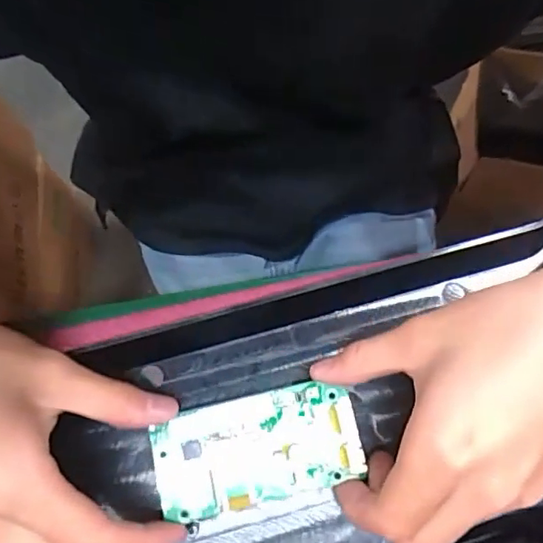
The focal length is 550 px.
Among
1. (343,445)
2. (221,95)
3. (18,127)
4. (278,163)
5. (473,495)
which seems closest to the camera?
(473,495)

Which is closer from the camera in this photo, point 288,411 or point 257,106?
point 288,411

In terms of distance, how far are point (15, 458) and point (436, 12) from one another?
1.010 ft

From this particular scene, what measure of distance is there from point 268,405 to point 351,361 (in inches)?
1.81

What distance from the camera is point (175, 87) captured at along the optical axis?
1.137ft

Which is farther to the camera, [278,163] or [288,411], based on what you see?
[278,163]

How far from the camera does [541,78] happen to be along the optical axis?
919 millimetres

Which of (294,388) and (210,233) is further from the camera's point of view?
(210,233)

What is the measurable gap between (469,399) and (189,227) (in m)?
0.32

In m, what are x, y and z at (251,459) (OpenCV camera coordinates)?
(-0.009, 0.088, 0.255)

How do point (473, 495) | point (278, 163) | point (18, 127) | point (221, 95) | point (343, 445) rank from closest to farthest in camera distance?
point (473, 495) → point (343, 445) → point (221, 95) → point (278, 163) → point (18, 127)

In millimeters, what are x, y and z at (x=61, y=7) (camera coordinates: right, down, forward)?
(-113, -142, 294)

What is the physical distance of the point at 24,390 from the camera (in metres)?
0.22

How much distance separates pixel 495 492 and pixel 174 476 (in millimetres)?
138

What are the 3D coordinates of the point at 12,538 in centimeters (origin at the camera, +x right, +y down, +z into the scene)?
(-10.0, 10.2, 21.0)

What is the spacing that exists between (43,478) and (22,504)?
0.01 meters

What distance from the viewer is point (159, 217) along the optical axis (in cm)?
46.0

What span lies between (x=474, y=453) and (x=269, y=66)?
260mm

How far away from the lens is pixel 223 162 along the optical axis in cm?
42.3

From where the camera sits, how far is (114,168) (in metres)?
0.44

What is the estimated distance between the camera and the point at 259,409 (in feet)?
0.85

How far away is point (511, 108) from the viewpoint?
95.7 cm

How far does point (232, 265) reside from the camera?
47.9cm
